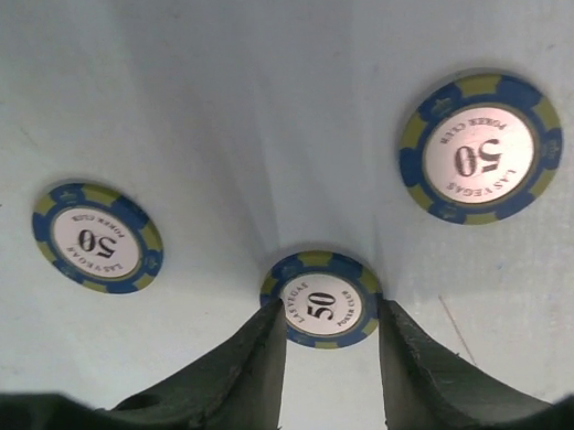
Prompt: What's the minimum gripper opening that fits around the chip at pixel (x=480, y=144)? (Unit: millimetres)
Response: 39 mm

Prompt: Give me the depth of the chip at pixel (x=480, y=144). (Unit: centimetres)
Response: 11.7 cm

